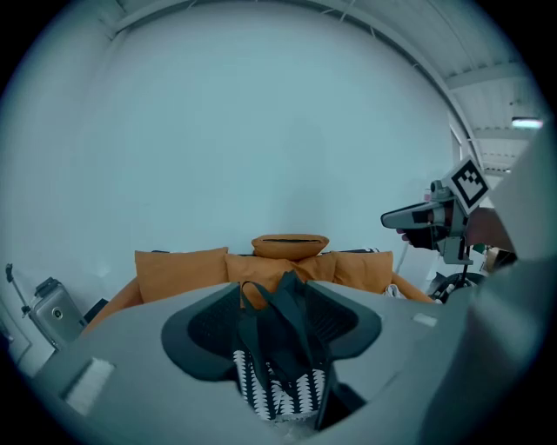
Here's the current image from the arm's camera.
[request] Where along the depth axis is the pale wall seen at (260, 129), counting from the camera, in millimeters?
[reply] 572
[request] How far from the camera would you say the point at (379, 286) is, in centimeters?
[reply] 63.1
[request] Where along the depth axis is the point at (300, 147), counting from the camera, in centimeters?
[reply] 62.0
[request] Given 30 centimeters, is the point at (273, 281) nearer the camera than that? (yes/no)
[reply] no
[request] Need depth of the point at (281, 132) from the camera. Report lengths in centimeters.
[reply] 58.9
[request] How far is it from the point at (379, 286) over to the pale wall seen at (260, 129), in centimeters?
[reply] 109.9
